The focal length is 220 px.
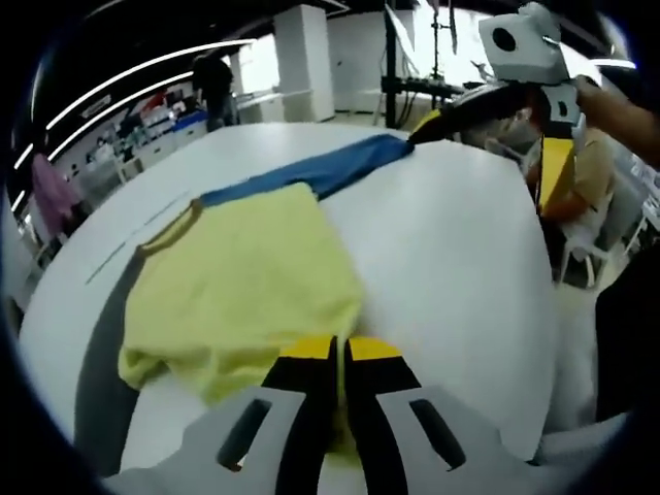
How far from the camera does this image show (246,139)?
54.9 centimetres

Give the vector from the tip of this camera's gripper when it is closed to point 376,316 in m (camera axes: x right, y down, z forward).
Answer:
(0.030, 0.004, 0.027)

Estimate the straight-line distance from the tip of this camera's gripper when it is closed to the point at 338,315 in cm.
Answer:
1.3

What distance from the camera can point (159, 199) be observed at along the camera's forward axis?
0.345 m

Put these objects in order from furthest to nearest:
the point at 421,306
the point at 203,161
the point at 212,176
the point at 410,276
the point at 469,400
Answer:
the point at 203,161, the point at 212,176, the point at 410,276, the point at 421,306, the point at 469,400

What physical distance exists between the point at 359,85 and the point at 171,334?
4.982 meters

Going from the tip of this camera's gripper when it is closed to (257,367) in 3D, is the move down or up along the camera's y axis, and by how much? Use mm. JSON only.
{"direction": "down", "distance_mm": 30}

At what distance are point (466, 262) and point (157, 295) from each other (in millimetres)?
305

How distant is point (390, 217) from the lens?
235 millimetres

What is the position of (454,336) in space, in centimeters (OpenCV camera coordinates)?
(8.3, 6.8, 13.1)

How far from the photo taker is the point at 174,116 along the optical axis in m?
3.167

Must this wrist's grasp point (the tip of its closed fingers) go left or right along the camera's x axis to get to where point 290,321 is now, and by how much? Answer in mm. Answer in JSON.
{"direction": "left", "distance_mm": 30}

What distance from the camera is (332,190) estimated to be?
0.917 ft

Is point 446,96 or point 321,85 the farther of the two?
point 321,85

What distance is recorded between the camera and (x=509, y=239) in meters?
0.194

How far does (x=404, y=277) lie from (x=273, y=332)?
0.111 meters

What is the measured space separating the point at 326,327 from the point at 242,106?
115.36 inches

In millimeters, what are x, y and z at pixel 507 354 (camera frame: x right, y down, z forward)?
(126, 84, 110)

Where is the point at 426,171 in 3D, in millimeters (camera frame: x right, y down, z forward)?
(138, -111, 315)

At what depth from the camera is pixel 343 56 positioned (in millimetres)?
3398

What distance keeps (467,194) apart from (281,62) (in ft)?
15.218

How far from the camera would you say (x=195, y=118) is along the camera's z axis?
1.771m

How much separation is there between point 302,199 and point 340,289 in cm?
13.3

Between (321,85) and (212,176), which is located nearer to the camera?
(212,176)

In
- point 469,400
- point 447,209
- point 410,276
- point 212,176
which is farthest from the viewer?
point 212,176

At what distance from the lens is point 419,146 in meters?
0.400

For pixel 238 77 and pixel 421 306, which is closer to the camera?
pixel 421 306
